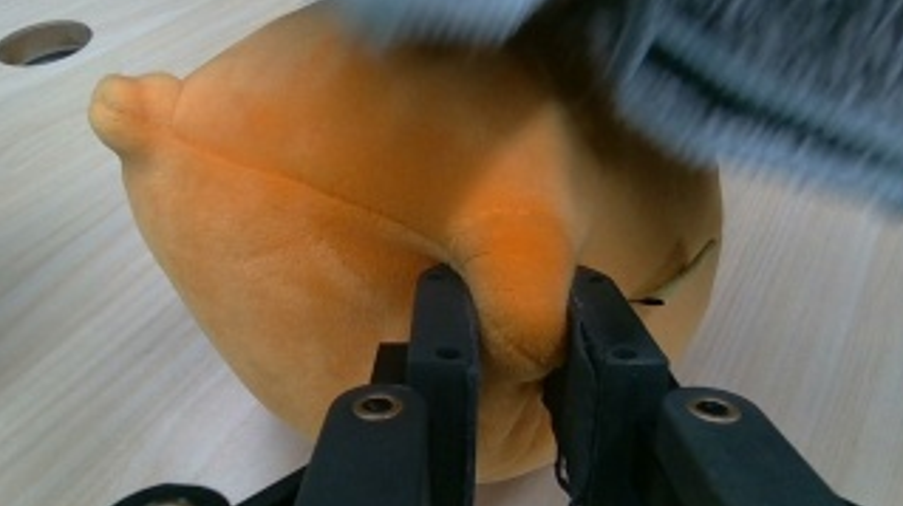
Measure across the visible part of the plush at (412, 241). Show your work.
Physical size ≈ 12.9 cm
Opposite edges: (122, 169), (701, 313)
Apparent size = sqrt((701 - 122)^2 + (313 - 169)^2) = 597 px
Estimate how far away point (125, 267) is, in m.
0.229
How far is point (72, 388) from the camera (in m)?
0.195
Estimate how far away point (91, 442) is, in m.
0.183
